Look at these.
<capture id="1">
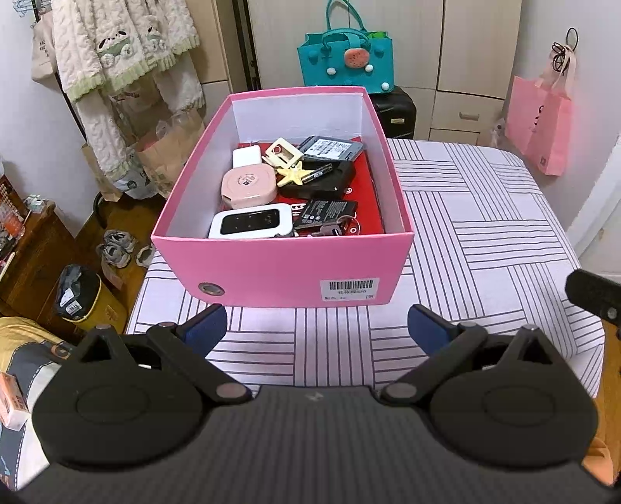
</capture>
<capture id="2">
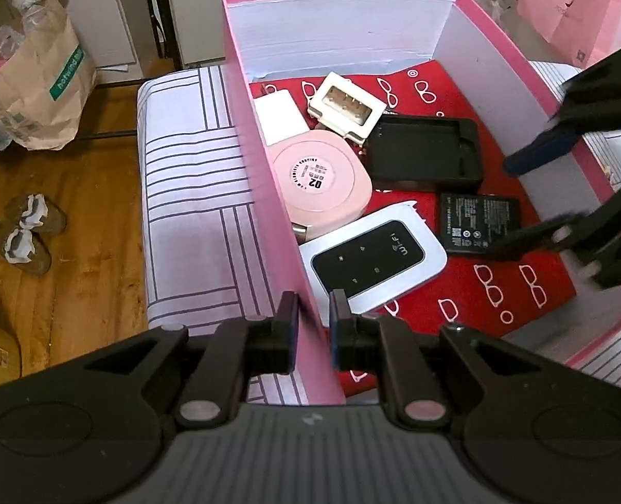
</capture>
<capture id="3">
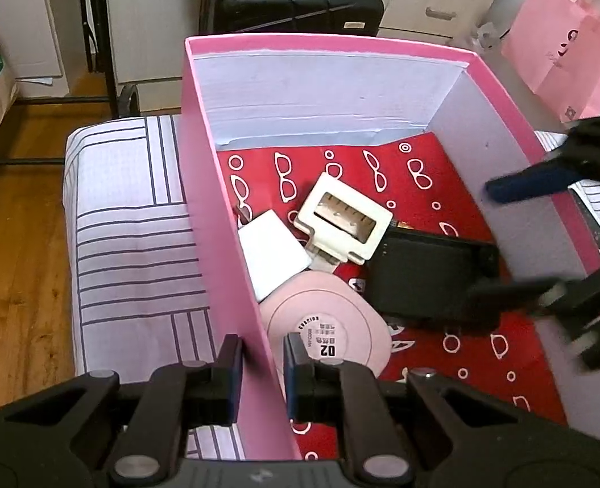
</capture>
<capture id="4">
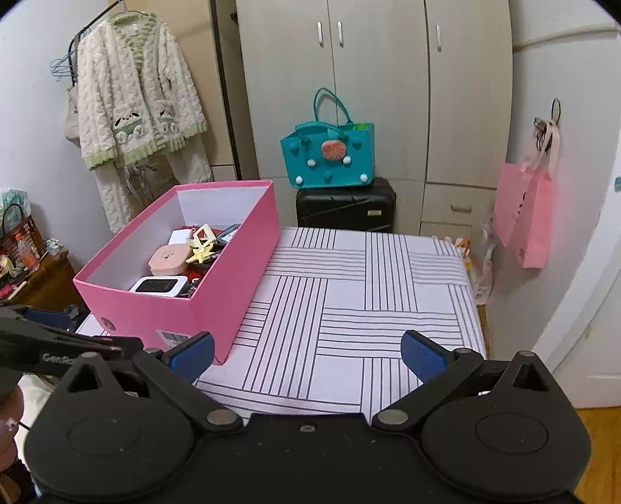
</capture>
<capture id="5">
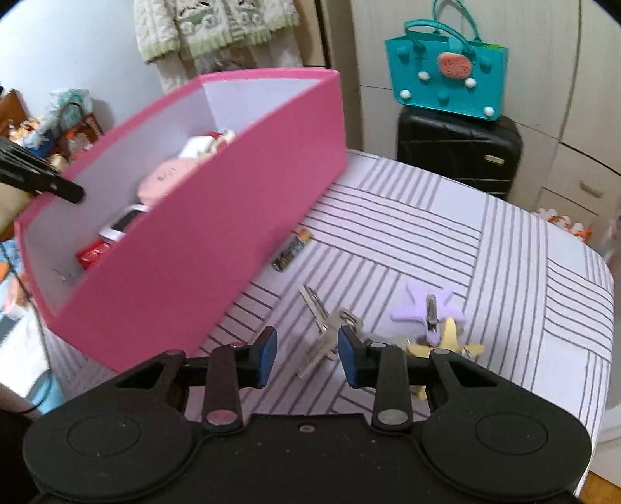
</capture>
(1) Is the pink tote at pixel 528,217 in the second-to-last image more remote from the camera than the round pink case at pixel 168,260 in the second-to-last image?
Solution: Yes
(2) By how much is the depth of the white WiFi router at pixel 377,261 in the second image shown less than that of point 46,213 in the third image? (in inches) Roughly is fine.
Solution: 26
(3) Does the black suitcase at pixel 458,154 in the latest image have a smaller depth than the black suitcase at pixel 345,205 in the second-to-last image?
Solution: Yes
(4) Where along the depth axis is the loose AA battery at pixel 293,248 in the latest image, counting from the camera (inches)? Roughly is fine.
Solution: 9
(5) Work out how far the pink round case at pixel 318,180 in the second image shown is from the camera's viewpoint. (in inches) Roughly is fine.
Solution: 10
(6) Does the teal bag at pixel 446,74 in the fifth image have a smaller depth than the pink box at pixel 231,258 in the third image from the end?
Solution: No
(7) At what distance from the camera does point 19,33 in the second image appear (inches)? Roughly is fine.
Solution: 24
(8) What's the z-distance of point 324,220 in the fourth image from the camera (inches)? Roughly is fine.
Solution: 40
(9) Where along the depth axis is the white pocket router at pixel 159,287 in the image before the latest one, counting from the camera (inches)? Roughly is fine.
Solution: 16
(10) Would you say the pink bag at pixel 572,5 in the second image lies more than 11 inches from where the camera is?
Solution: Yes
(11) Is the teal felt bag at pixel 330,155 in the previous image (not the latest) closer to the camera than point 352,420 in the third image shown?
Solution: No
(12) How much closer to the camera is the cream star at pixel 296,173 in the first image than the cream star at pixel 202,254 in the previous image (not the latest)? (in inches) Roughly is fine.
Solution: 3
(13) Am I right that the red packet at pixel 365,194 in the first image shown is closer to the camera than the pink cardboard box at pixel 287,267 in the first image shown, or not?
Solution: No
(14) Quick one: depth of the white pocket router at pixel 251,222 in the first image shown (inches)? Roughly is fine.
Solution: 13
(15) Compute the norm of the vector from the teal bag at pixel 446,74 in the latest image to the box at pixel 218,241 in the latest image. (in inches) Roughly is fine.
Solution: 27
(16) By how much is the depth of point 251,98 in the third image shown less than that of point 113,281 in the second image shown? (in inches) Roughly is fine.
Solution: 26
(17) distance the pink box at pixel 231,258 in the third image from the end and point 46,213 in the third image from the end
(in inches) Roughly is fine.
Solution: 38
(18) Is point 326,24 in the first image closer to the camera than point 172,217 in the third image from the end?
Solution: No
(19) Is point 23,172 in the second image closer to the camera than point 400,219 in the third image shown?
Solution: No
